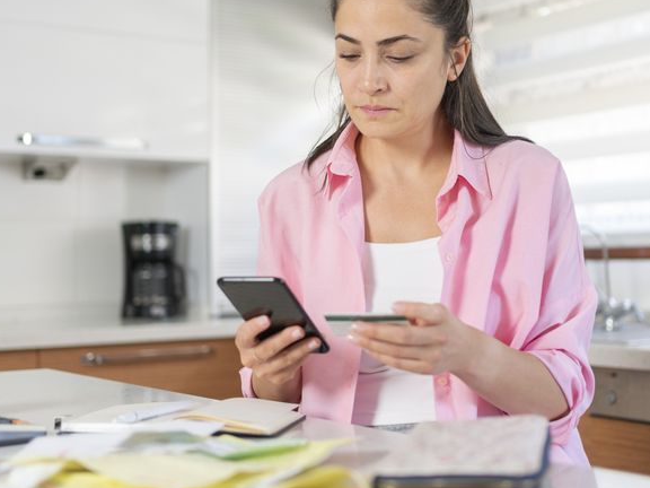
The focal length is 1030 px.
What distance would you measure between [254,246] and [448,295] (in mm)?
2182

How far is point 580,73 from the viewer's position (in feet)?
10.2

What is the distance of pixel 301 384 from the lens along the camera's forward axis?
1.62m

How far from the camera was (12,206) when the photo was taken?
354 cm

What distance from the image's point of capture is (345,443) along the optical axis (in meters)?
0.93

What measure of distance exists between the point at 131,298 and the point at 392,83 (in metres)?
2.09

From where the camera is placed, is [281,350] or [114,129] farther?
[114,129]

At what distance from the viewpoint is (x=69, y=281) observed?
366 centimetres

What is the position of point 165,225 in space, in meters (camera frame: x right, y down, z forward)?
(-0.54, -0.06, 3.51)

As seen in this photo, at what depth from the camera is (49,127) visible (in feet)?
10.7

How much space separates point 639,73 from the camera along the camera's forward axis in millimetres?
2916

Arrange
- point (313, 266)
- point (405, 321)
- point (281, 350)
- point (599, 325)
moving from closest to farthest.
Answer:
1. point (405, 321)
2. point (281, 350)
3. point (313, 266)
4. point (599, 325)

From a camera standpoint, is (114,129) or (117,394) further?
(114,129)

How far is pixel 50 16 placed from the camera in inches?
128

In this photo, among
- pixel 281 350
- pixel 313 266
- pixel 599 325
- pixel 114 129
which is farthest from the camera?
pixel 114 129

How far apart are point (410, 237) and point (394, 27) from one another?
34 centimetres

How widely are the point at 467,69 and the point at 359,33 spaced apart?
25 centimetres

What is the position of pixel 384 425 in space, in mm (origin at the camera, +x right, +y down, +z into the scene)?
(88, 268, 1534)

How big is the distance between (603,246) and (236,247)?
1319mm

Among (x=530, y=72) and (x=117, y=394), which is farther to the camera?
(x=530, y=72)

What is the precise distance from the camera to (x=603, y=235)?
3022 millimetres

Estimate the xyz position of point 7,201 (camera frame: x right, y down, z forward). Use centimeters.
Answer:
(-107, -14, 352)

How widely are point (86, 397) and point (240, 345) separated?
0.30 meters
